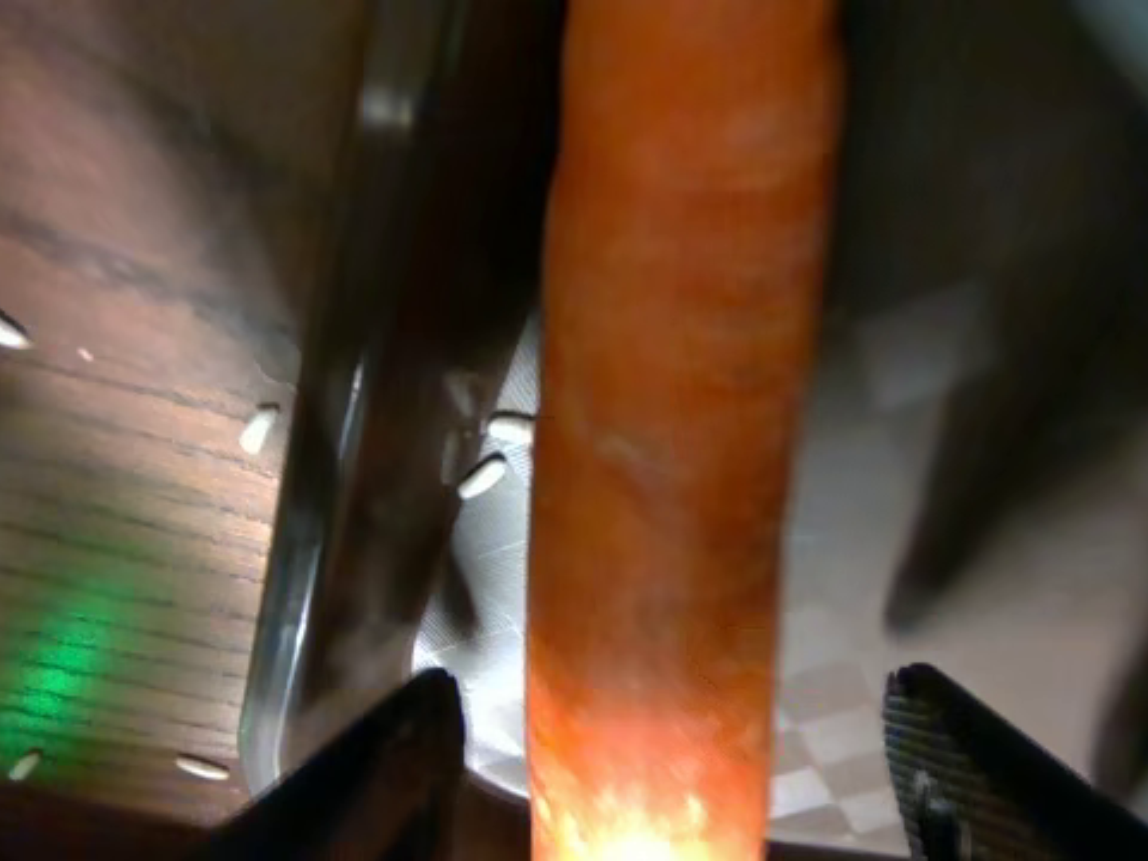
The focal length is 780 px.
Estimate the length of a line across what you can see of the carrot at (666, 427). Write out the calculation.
Real size ≈ 2.0 cm
Edge pixels: (541, 415), (793, 440)
Size in the image = sqrt((793 - 541)^2 + (440 - 415)^2) = 253 px
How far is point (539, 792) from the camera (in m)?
0.076
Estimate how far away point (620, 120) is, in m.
0.053
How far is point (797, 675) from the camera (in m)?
0.105
